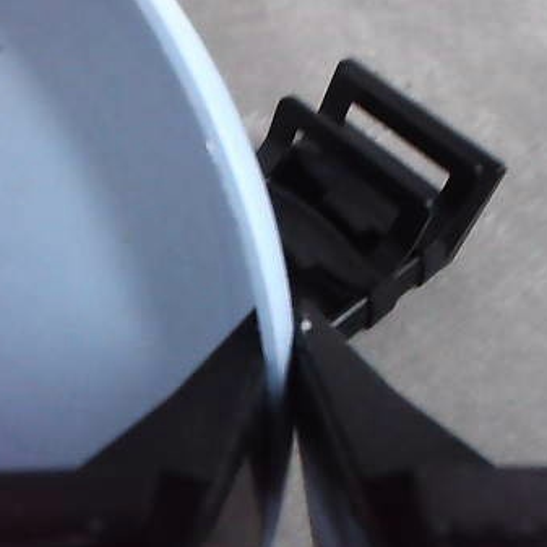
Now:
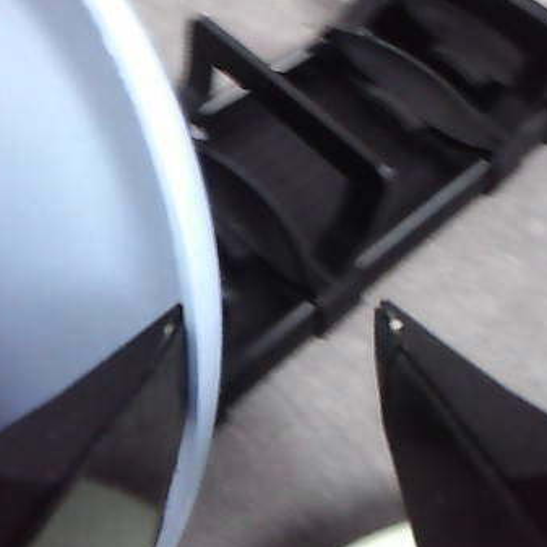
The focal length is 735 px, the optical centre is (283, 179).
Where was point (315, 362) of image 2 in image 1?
hidden
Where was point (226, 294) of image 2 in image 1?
hidden
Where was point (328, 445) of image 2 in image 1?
out of view
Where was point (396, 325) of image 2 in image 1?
on the gripper
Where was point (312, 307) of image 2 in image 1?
hidden
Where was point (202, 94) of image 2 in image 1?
hidden
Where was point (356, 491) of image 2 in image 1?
out of view
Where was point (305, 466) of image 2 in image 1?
out of view
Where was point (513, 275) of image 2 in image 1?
hidden
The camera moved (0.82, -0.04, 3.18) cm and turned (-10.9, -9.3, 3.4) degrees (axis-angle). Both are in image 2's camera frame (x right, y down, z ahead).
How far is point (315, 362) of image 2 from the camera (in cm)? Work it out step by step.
Match in image 1: hidden, so can't triangulate
Depth by eye ≈ 28.8 cm
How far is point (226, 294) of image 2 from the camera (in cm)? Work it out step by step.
Match in image 1: hidden, so can't triangulate
Depth by eye ≈ 27.4 cm
